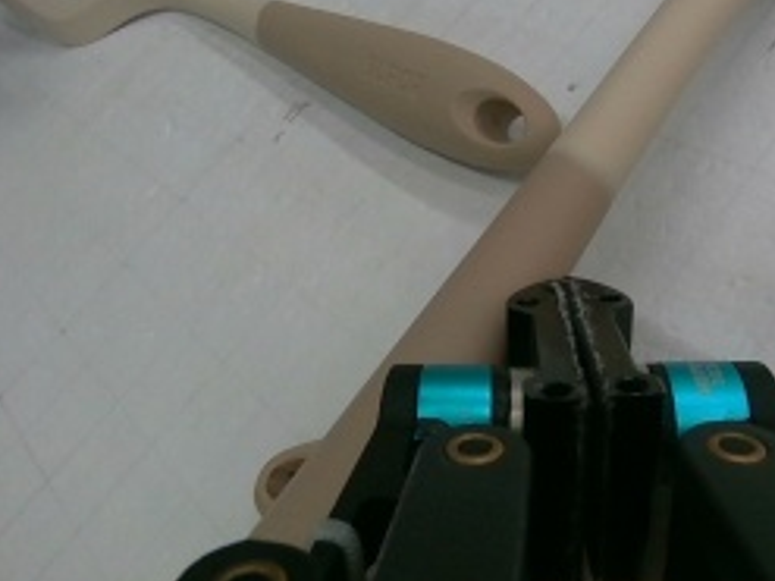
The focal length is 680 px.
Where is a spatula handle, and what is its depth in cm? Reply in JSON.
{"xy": [422, 86], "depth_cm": 15.3}
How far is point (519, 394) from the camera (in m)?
0.08
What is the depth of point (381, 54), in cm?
16.3
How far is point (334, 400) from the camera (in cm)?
14.2
